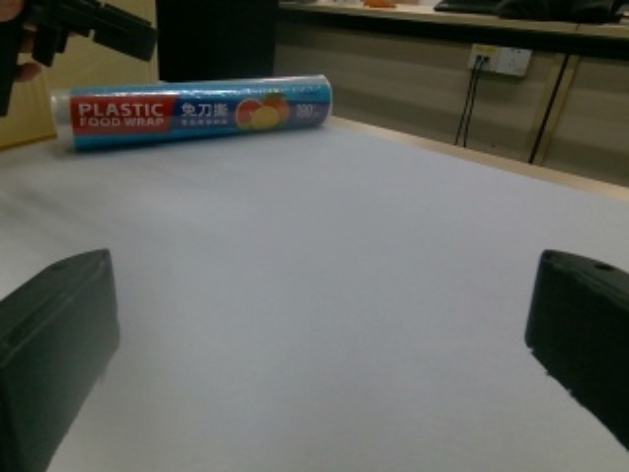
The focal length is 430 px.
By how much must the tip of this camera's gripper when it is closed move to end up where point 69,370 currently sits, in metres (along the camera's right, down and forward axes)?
(-0.041, 0.016, -0.045)

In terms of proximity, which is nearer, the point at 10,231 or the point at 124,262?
the point at 124,262

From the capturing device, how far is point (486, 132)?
149.0cm

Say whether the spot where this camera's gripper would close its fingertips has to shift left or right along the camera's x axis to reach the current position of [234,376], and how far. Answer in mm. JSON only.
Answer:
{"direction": "left", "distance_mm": 38}

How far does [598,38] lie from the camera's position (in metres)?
1.228

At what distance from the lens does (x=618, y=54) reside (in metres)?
1.216

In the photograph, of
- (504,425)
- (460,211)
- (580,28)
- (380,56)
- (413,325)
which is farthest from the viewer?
(380,56)

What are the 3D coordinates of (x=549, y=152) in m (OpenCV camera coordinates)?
(0.749, -0.268, 1.421)

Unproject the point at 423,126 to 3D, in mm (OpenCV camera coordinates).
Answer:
(397, -401, 1601)

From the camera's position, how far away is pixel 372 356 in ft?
0.710

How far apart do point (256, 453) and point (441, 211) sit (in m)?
0.246

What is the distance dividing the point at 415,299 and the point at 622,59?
1.340 metres

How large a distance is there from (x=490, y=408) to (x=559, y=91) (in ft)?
4.650

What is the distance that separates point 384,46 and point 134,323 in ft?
5.149

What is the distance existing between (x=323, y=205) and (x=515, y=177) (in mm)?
198

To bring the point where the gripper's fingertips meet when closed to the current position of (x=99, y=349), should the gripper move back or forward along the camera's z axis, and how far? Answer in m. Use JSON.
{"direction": "back", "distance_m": 0.035}

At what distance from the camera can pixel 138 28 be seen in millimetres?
278

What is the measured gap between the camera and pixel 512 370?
0.707ft

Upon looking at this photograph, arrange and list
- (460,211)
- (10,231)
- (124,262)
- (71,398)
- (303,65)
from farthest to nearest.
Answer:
(303,65) → (460,211) → (10,231) → (124,262) → (71,398)

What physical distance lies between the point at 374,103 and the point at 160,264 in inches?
60.44

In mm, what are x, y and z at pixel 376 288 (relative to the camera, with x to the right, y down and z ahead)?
(37, 32, 263)

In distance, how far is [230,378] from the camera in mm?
199

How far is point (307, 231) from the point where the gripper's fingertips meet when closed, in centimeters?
20.2

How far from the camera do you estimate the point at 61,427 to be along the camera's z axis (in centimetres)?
6.7

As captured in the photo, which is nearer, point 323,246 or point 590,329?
point 590,329

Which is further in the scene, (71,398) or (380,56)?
(380,56)

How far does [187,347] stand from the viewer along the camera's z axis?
213mm
